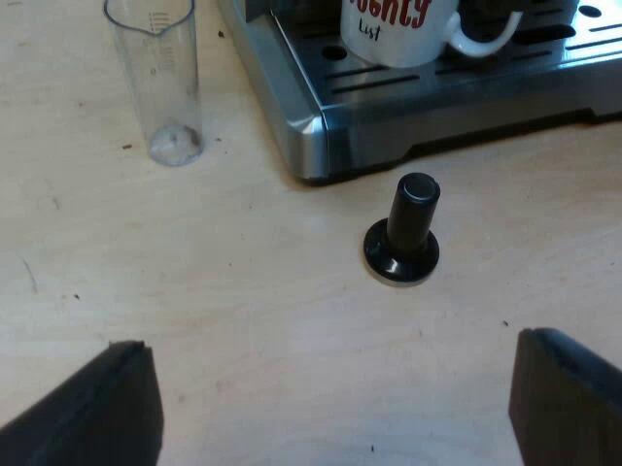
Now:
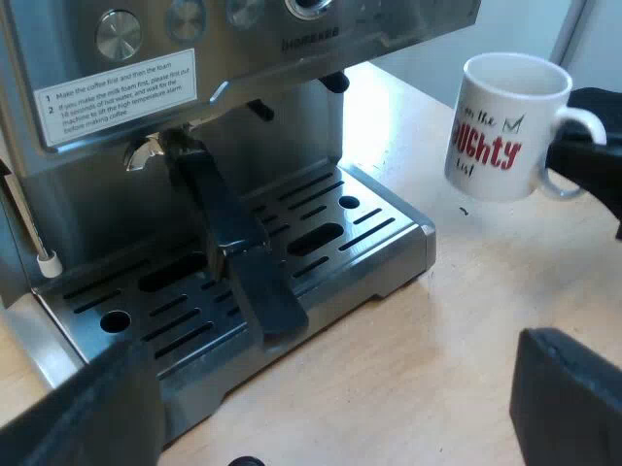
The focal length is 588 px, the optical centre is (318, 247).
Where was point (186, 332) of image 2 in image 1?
[394, 77]
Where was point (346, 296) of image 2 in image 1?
[559, 98]
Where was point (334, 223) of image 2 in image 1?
[568, 26]
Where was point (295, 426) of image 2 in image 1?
[469, 201]
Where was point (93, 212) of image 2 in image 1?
out of view
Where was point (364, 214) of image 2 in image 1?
[604, 25]
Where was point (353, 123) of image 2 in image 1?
out of view
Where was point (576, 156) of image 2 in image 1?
out of view
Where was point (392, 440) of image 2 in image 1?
[562, 240]
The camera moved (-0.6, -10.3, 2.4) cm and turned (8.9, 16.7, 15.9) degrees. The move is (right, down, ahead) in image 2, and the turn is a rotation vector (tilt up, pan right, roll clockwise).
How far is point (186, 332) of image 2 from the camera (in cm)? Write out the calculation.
Same point in image 1: (394, 77)
Lens distortion: small
With the camera's turn undone = (394, 77) rotated by (-8.9, -16.7, -15.9) degrees = (187, 180)
Shift in y = 180 − 332 = -152 px
Pixels from centre = 180 − 247 = -67 px
Depth = (focal length × move down − pixels from centre × move ahead) ÷ shift = (588 × (-10.3) − (-67) × 2.4) ÷ (-152) = (-6056.4 − (-160.8)) ÷ (-152) = -5895.6 ÷ (-152) = 38.8 cm
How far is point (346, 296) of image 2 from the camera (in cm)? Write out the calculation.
Same point in image 1: (559, 98)
Lens distortion: small
With the camera's turn undone = (559, 98) rotated by (-8.9, -16.7, -15.9) degrees = (341, 166)
Shift in y = 166 − 296 = -130 px
Pixels from centre = 166 − 247 = -81 px
Depth = (focal length × move down − pixels from centre × move ahead) ÷ shift = (588 × (-10.3) − (-81) × 2.4) ÷ (-130) = (-6056.4 − (-194.4)) ÷ (-130) = -5862 ÷ (-130) = 45.1 cm
